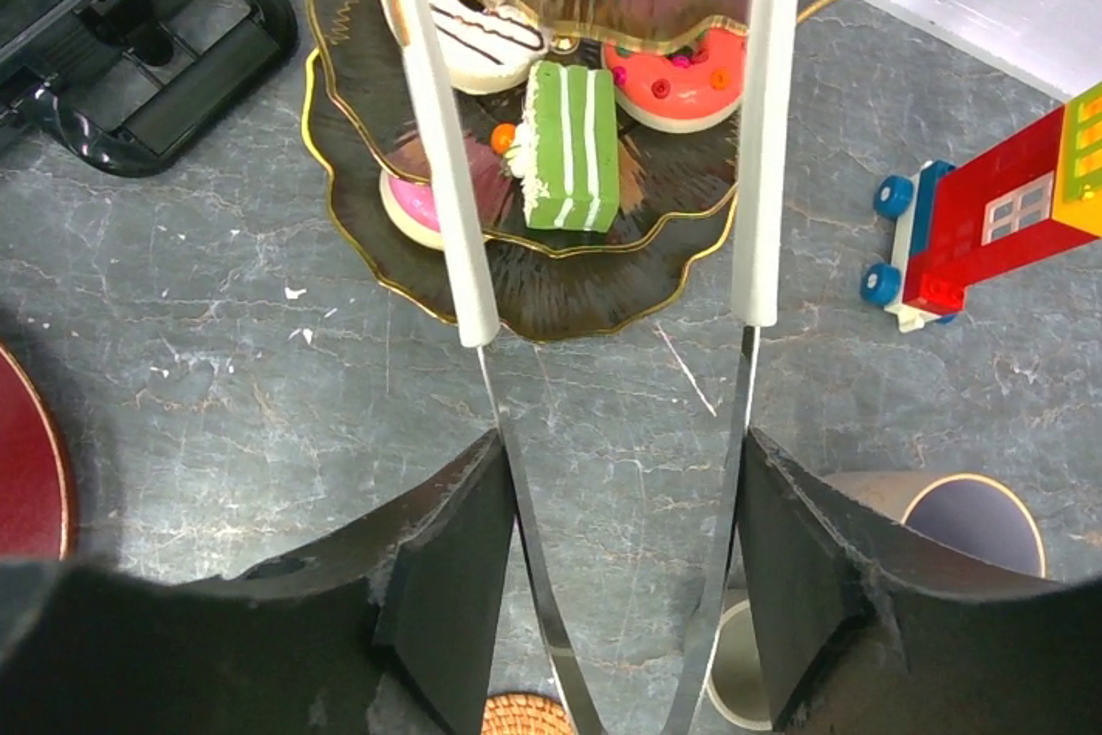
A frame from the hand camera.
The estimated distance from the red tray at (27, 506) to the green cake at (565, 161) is 31.4 centimeters.
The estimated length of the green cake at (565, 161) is 6.7 centimeters.
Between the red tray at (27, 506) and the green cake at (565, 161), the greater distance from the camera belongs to the red tray.
